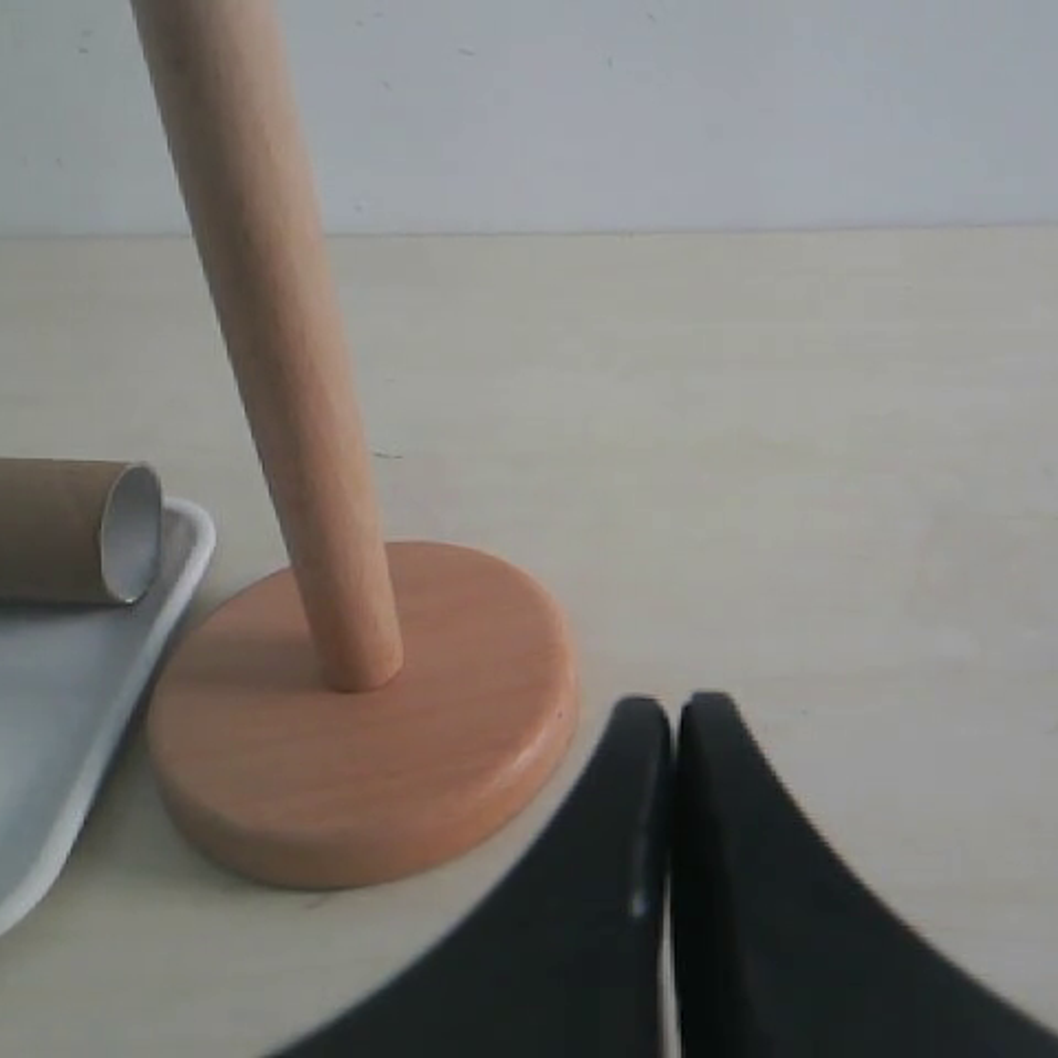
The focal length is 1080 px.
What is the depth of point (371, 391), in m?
0.514
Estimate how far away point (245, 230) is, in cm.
22.8
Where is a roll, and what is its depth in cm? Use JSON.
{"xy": [73, 527], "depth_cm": 35.5}
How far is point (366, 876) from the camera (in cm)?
29.6
